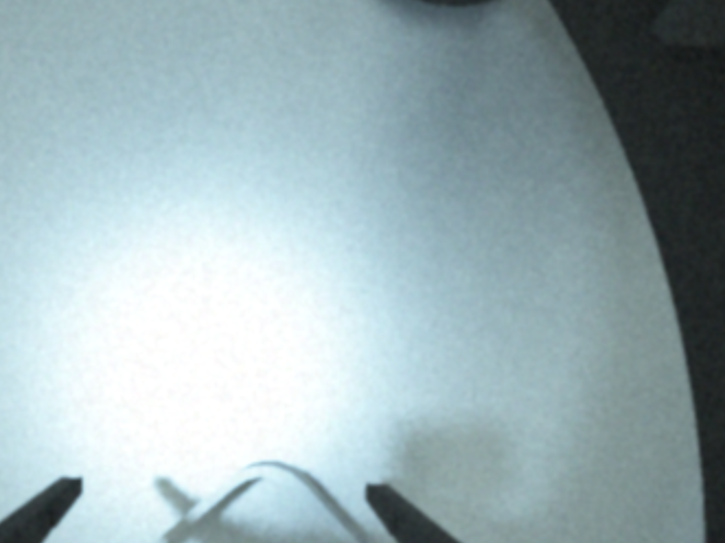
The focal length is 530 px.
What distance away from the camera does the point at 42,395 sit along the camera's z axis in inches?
7.88

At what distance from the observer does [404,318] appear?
22.4 cm

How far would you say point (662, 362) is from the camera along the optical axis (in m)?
0.232

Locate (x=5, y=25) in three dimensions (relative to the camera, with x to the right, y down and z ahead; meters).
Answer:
(-0.207, -0.163, 0.252)

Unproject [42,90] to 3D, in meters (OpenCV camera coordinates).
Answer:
(-0.166, -0.104, 0.240)

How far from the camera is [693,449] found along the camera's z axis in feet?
0.730

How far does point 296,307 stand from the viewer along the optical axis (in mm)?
221

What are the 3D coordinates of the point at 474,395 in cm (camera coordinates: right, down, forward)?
(4.9, 5.0, 21.9)

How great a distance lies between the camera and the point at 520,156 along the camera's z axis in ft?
0.820

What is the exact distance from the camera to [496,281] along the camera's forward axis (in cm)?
23.2

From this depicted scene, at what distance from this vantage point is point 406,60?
25.9cm

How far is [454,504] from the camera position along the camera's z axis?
0.206m
